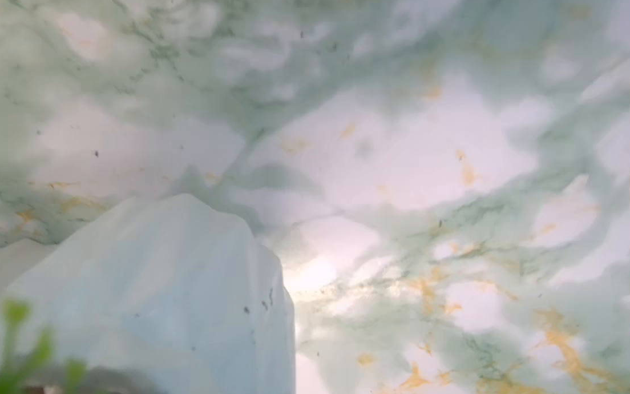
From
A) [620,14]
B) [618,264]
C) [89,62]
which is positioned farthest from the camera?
[618,264]

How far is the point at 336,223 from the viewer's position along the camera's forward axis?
0.202m

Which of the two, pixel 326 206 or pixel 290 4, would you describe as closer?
pixel 290 4

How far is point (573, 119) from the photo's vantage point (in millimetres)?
202

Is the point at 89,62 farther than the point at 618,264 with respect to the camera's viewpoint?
No

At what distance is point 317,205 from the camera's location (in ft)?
0.653

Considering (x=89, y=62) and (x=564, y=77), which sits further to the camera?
(x=564, y=77)

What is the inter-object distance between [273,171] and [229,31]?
0.203 feet

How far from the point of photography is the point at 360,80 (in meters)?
0.188

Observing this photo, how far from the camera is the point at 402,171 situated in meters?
0.199

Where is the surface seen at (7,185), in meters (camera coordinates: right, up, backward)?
(-0.164, 0.007, -0.181)

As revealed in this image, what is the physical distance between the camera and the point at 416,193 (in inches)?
7.98

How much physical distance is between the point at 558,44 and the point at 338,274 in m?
0.134

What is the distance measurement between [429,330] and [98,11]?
0.225 m

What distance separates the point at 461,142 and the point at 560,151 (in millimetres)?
45

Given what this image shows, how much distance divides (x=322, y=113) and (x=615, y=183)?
142 mm

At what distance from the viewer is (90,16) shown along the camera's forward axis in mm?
170

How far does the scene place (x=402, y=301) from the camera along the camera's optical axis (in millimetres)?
216

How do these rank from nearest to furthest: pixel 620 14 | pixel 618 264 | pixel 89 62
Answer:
1. pixel 89 62
2. pixel 620 14
3. pixel 618 264

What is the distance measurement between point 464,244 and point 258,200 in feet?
0.351

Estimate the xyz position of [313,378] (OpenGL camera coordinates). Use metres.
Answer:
(-0.001, -0.102, -0.223)

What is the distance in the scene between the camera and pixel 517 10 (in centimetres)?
18.9

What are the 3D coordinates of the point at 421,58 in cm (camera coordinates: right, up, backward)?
(4.5, 5.5, -18.9)
